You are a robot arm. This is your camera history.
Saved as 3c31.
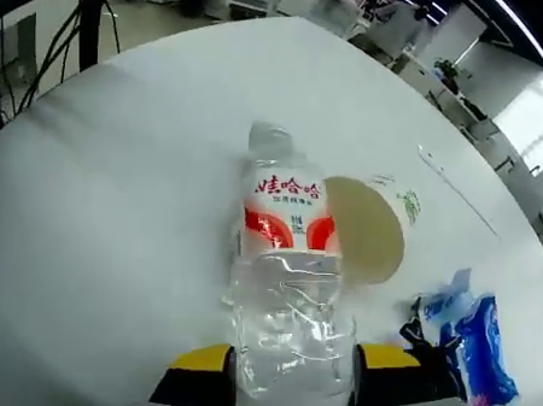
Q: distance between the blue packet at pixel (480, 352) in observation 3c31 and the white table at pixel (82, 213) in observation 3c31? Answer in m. 0.351 meters
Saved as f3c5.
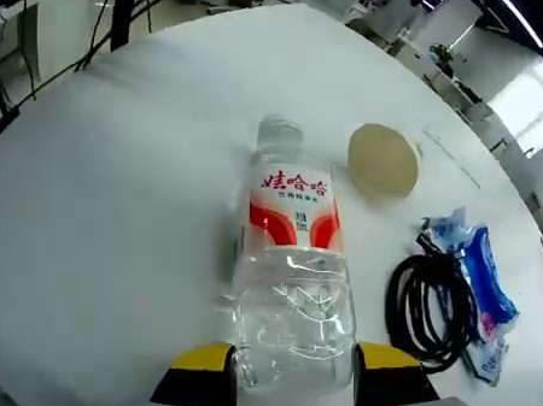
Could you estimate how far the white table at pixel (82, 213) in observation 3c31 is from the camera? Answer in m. 0.133 meters
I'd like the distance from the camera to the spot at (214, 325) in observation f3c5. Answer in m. 0.127 meters
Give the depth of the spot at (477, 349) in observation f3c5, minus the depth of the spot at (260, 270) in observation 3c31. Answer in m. 0.062 meters
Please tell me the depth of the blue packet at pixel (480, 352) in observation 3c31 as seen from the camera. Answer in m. 0.149 meters
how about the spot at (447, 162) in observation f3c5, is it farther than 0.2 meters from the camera Yes
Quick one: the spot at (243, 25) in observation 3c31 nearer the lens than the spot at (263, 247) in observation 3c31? No
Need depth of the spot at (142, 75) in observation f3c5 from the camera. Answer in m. 0.219 meters
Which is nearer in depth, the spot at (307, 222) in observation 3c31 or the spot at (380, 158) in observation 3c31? The spot at (307, 222) in observation 3c31
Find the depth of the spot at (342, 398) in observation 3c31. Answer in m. 0.121 meters
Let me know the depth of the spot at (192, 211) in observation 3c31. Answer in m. 0.165 meters
